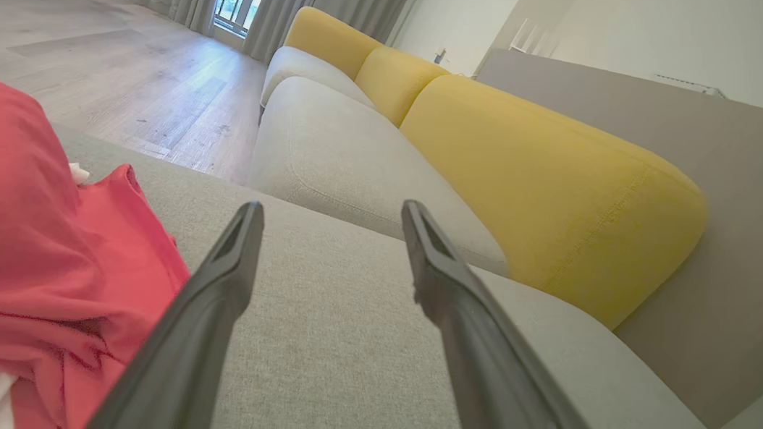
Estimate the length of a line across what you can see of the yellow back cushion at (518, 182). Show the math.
Actual size ~ 109.3 cm
Endpoints: (402, 123), (679, 265)
Size in pixels = sqrt((679 - 402)**2 + (265 - 123)**2) = 311 px
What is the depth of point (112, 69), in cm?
153.9
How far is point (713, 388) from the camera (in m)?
0.65
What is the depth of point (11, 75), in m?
1.11
